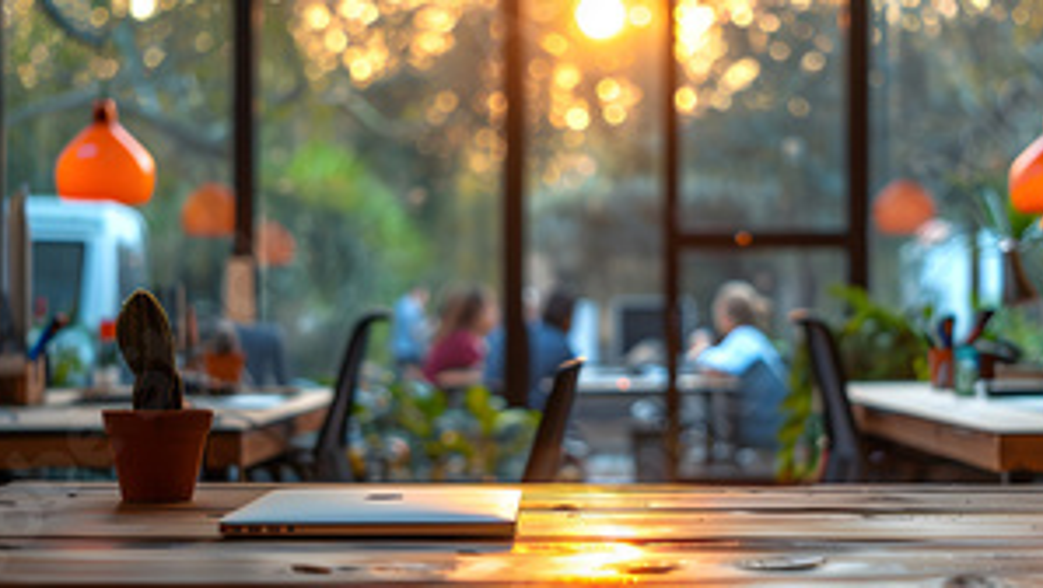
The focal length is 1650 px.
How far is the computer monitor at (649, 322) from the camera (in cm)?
677.1
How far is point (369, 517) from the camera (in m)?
1.636
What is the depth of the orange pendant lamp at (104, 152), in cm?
470.7
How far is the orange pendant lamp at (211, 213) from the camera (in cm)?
652.3
